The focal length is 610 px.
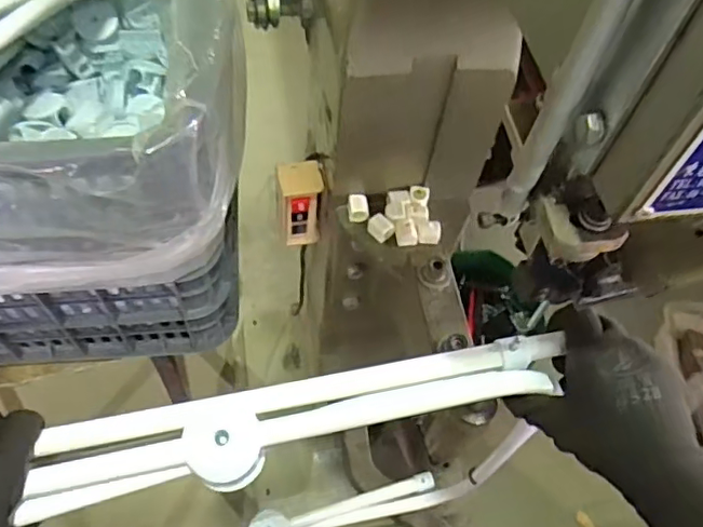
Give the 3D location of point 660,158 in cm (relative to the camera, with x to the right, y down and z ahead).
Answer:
(9.3, -3.2, 18.5)

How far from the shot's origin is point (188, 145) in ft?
1.572

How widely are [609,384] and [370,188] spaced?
1.183ft

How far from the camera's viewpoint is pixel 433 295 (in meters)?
0.576

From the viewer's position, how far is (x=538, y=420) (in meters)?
0.413

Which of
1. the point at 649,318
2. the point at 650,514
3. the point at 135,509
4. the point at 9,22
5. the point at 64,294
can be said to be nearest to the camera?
the point at 650,514

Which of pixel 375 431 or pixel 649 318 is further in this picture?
pixel 649 318

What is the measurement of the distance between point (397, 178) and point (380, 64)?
0.170 m

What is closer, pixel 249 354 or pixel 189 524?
pixel 189 524

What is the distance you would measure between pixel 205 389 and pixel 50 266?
0.981m

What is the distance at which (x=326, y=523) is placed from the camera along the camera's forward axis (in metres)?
0.750

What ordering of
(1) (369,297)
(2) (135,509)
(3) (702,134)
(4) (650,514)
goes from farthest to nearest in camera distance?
(2) (135,509)
(1) (369,297)
(4) (650,514)
(3) (702,134)

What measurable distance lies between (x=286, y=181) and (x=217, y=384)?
937 mm

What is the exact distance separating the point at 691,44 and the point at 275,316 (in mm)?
1373

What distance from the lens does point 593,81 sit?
20.5cm

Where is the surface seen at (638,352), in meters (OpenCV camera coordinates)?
(0.181, 0.056, 0.385)

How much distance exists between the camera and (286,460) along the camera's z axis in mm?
1319

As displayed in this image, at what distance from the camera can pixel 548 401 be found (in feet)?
1.341

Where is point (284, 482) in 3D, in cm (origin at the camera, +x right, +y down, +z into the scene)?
(-14.2, 46.4, 129.8)

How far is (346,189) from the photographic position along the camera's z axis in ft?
2.097

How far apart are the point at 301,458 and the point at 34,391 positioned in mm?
698

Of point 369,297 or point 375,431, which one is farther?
point 375,431

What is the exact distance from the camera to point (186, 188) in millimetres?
508
